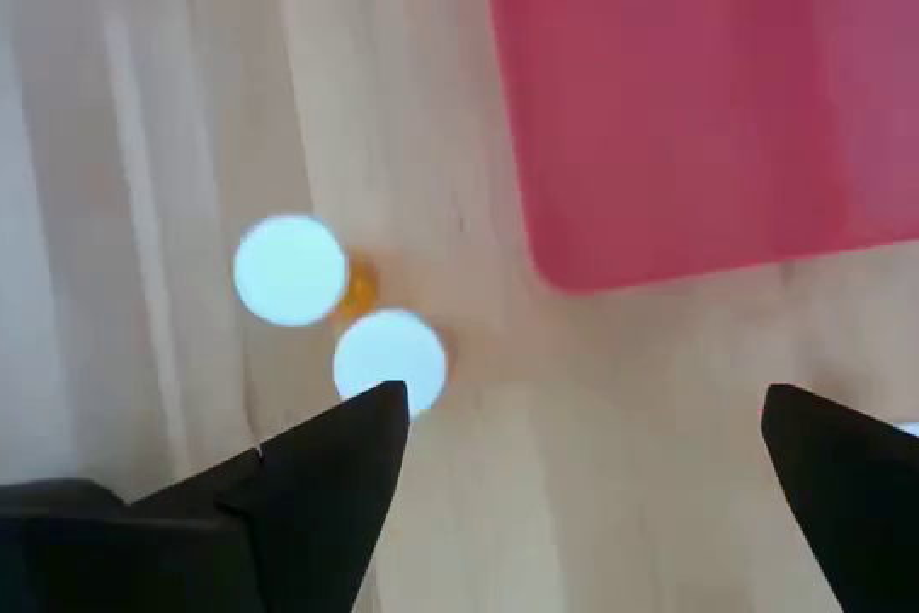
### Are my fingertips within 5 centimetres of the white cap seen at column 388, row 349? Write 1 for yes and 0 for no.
0

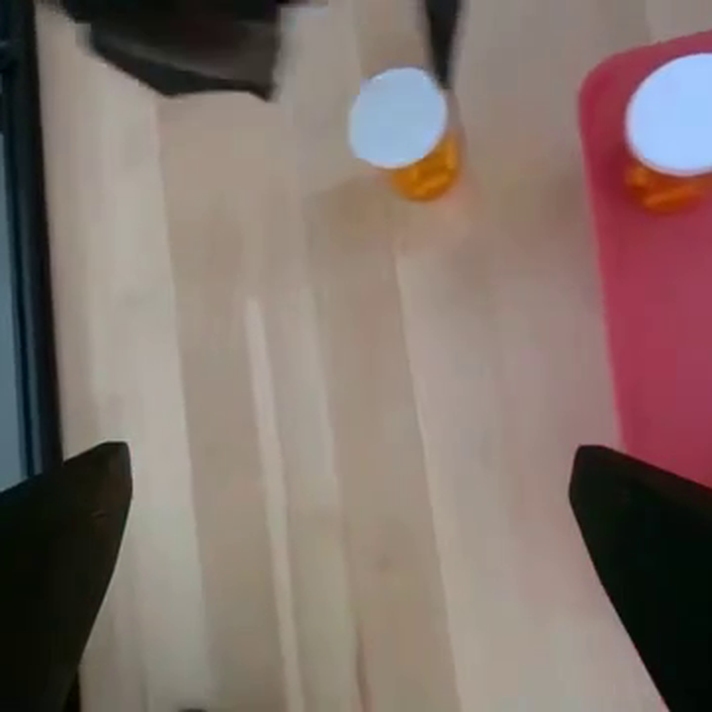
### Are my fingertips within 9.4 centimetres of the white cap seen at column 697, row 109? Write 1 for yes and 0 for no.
0

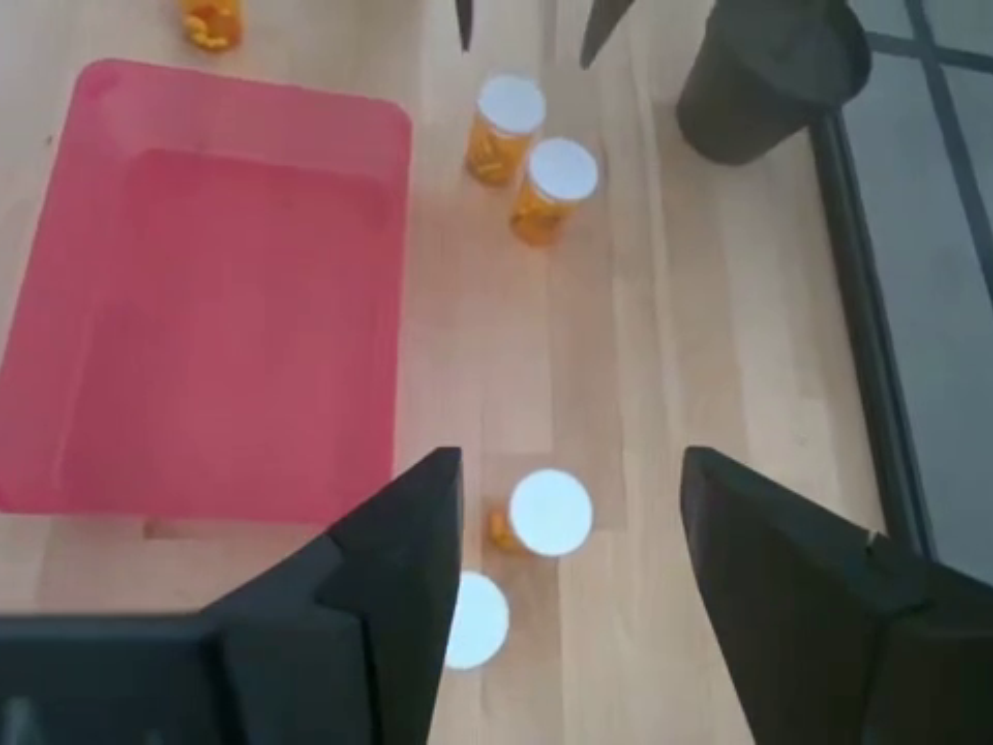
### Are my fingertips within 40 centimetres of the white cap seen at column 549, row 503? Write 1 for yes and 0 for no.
1

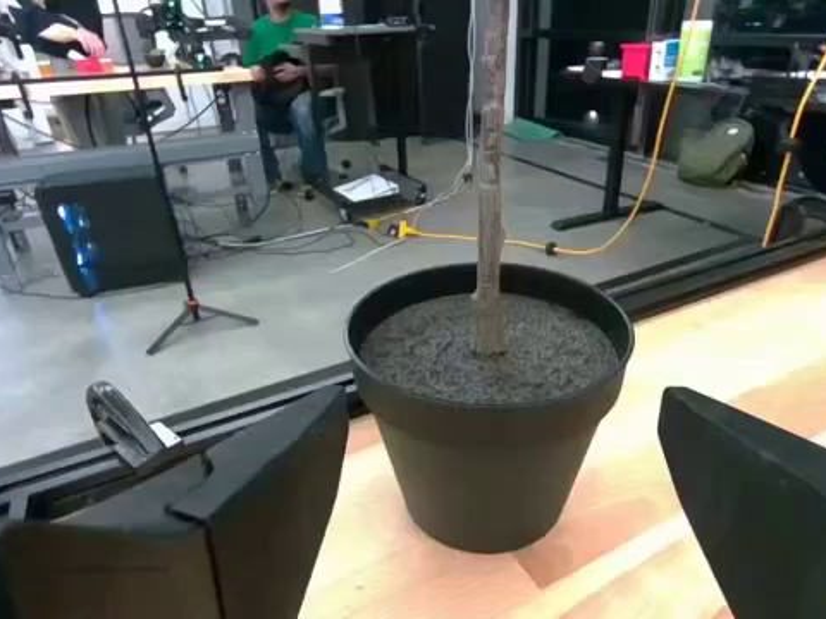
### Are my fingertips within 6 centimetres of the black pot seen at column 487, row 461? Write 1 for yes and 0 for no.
0

